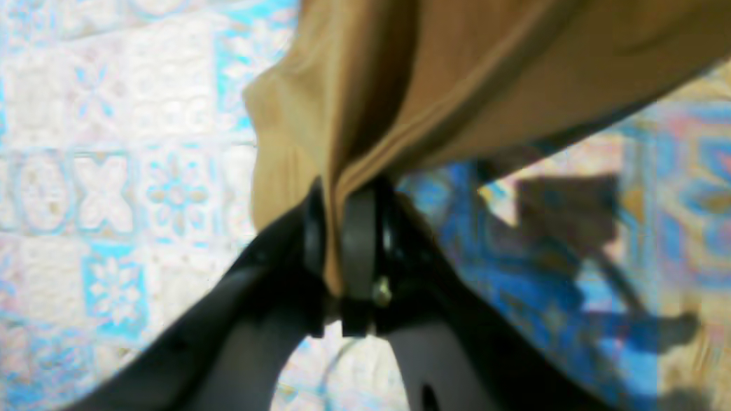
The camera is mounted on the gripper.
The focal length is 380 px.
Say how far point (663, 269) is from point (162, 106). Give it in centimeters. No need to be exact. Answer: 35 centimeters.
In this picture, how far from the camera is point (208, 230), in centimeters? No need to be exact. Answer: 29 centimeters.
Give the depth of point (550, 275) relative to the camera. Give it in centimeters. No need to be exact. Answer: 21 centimeters.
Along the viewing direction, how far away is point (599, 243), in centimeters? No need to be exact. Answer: 20 centimeters.
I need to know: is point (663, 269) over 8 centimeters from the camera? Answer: Yes.
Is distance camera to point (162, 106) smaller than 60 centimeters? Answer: Yes.
